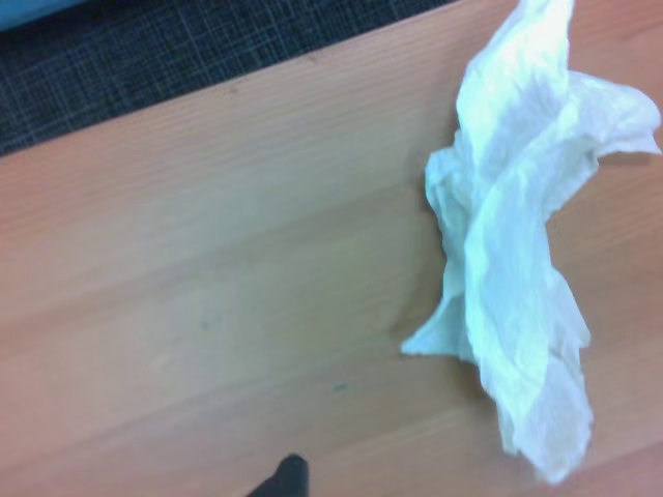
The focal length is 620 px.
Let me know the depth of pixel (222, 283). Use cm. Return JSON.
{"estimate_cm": 25.9}
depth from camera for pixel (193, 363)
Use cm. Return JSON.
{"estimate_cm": 25.9}
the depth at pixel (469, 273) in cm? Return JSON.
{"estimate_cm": 24.3}
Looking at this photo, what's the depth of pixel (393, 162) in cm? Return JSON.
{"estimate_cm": 26.3}
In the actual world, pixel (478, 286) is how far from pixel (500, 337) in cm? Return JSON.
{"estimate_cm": 2.1}
